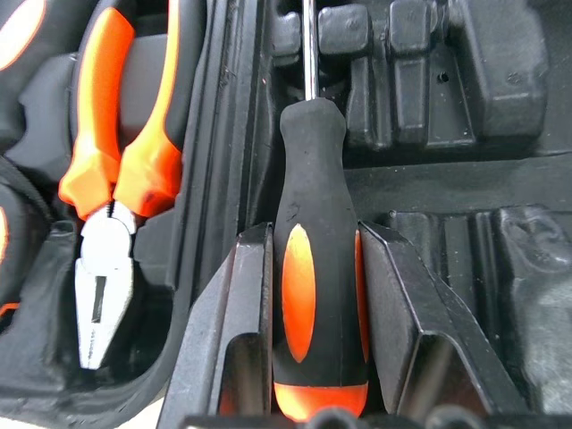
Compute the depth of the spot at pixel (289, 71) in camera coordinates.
~12.6 centimeters

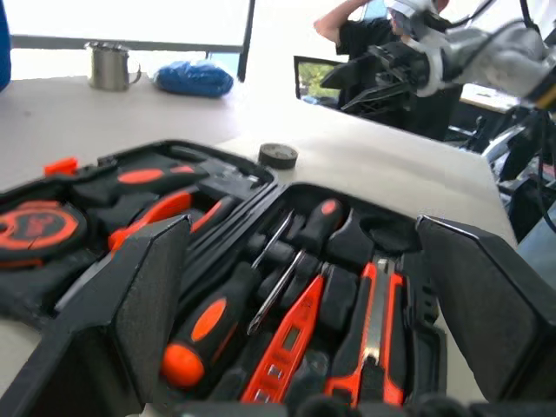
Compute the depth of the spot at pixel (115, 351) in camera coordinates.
~6.0 centimeters

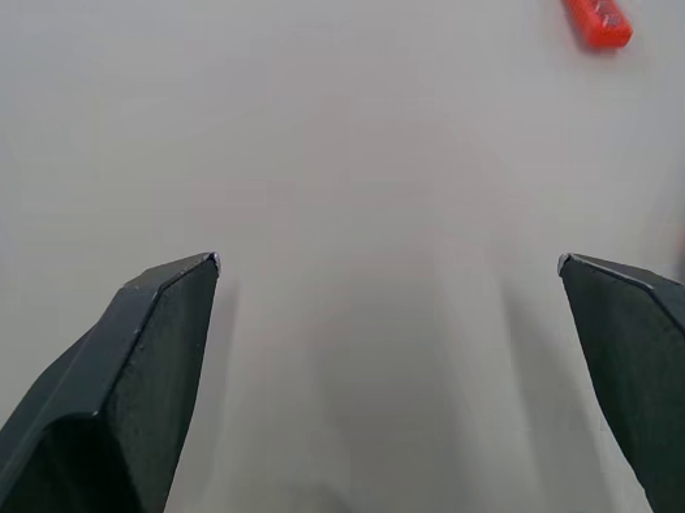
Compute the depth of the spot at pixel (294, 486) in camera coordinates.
~10.4 centimeters

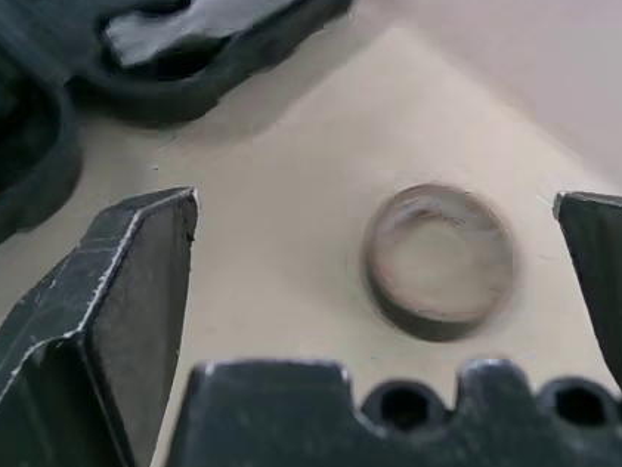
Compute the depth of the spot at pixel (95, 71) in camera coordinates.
~21.4 centimeters

